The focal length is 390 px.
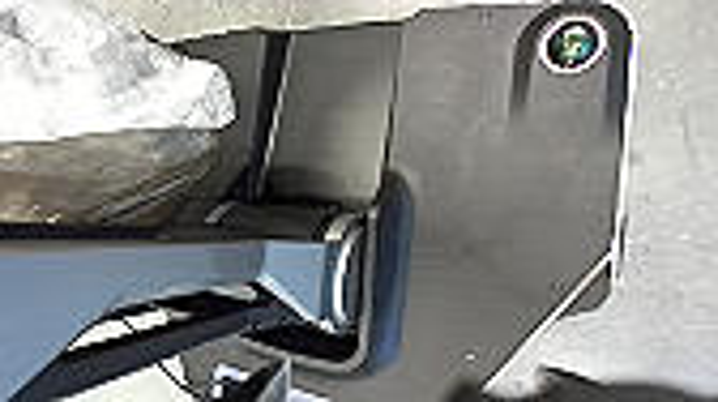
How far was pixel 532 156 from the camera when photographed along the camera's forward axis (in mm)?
378

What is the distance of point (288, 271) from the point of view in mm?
331

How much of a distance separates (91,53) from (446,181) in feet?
1.089

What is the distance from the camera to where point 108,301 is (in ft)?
0.623

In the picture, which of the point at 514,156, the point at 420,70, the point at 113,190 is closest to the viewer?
the point at 113,190

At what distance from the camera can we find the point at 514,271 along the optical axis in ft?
1.227

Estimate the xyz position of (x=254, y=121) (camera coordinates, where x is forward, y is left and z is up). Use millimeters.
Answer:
(515, 138, 105)

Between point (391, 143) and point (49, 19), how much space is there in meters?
0.313

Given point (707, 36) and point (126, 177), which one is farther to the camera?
point (707, 36)

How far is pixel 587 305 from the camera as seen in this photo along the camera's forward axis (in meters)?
0.373

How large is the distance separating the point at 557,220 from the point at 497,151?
0.284 ft

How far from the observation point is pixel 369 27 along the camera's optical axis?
51.4cm

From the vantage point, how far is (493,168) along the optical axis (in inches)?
15.35

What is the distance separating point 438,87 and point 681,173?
0.420 metres

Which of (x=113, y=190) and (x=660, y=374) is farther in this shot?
(x=660, y=374)

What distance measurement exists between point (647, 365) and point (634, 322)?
69 millimetres

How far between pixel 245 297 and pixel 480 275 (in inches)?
8.83

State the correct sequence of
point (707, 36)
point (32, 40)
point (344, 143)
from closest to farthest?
point (32, 40), point (344, 143), point (707, 36)

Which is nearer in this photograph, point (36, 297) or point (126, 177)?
point (36, 297)

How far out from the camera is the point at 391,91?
0.474 m

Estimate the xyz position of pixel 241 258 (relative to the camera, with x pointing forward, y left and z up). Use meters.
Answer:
(0.281, 0.085, -0.042)

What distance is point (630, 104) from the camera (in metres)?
0.351

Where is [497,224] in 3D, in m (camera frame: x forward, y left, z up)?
(0.383, -0.139, -0.024)
